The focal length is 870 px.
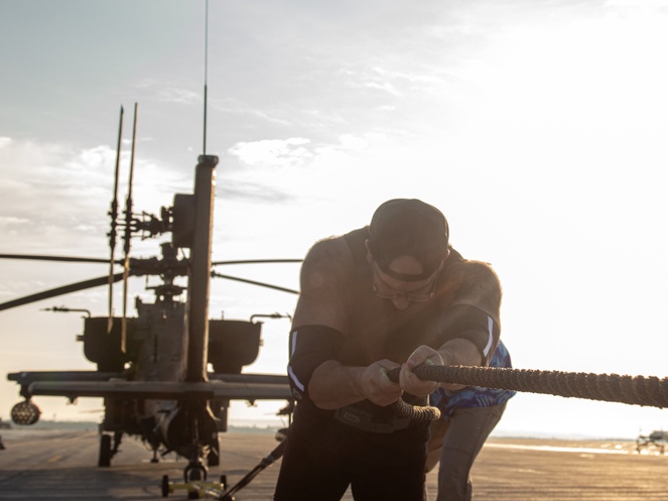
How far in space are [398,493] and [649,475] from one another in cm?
2002

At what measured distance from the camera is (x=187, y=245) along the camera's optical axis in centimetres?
1579

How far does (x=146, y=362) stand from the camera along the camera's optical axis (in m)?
19.4

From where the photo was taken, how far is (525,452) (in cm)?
4174

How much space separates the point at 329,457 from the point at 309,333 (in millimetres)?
736

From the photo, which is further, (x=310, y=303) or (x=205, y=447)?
(x=205, y=447)

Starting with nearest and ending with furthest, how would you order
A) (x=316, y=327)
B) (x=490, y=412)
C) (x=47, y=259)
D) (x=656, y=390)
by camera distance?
(x=656, y=390)
(x=316, y=327)
(x=490, y=412)
(x=47, y=259)

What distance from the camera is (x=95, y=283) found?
62.0ft

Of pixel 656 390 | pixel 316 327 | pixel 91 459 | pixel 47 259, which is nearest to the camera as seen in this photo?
pixel 656 390

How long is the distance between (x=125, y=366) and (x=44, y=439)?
3820 centimetres

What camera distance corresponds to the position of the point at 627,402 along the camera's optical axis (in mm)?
2044

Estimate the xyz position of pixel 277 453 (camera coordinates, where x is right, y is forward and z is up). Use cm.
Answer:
(-43, 670, -156)

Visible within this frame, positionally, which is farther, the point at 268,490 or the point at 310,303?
the point at 268,490

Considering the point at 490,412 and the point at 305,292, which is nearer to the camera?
the point at 305,292

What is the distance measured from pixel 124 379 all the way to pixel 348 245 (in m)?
15.8

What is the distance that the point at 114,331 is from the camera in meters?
20.7

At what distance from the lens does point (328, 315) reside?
405 centimetres

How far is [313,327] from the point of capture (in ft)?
13.1

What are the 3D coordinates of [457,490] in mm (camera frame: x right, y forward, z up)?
(834, 5818, -1613)

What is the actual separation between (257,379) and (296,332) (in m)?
14.7

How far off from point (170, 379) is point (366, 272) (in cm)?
1545

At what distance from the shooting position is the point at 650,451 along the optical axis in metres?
60.9

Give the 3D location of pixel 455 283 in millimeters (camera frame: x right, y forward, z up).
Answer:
(614, 4353, -168)
